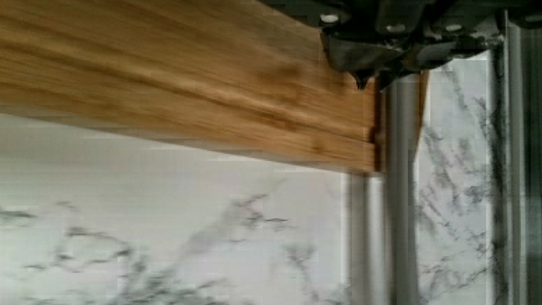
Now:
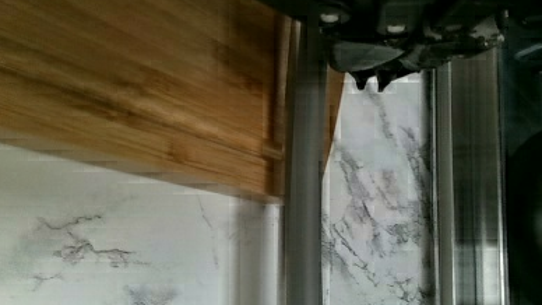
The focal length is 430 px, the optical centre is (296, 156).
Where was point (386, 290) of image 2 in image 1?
[464, 243]
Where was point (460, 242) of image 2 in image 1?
[528, 199]
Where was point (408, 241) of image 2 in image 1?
[482, 200]
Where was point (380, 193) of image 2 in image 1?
[458, 160]
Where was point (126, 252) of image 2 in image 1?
[283, 220]
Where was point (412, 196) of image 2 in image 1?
[485, 160]
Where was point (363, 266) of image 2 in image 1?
[446, 224]
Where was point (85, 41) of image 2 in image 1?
[258, 72]
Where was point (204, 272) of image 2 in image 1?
[332, 232]
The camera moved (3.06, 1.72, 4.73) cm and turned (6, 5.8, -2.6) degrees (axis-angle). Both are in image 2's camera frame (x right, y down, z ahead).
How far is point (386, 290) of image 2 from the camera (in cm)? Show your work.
Same point in image 1: (464, 243)
Lens distortion: small
Corrected for the turn = (464, 243) rotated by (-6, -5.8, 2.6) degrees = (414, 294)
Disparity in x = 414 − 386 = 28 px
Pixels from centre = 414 − 296 = 118 px
Depth = (focal length × move right − pixels from centre × move ahead) / disparity = (430 × 3.06 − 118 × 4.73) / 28 = (1315.8 − 558.14) / 28 = 757.66 / 28 = 27.1 cm
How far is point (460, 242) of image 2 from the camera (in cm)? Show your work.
Same point in image 1: (528, 199)
Lens distortion: small
Corrected for the turn = (528, 199) rotated by (-6, -5.8, 2.6) degrees = (475, 251)
Disparity in x = 475 − 460 = 15 px
Pixels from centre = 475 − 296 = 179 px
Depth = (focal length × move right − pixels from centre × move ahead) / disparity = (430 × 3.06 − 179 × 4.73) / 15 = (1315.8 − 846.67) / 15 = 469.13 / 15 = 31.3 cm
